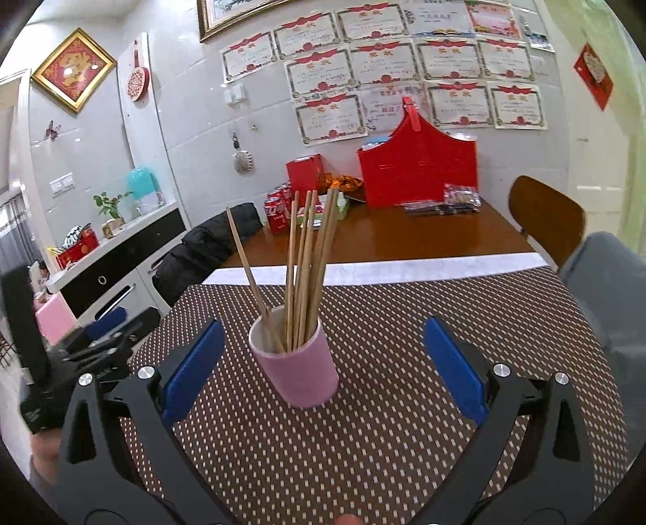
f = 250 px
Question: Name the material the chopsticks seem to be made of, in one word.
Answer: Wood

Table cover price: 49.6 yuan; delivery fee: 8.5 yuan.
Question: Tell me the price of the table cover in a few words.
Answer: 49.6 yuan

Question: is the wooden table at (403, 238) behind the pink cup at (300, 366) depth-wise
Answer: Yes.

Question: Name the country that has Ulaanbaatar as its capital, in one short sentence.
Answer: Ulaanbaatar is the capital of Mongolia.

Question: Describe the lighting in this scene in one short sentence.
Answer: The room is brightly and fairly evenly lit.

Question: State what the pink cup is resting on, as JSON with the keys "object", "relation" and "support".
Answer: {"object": "pink cup", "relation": "on", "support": "dotted brown tablecloth"}

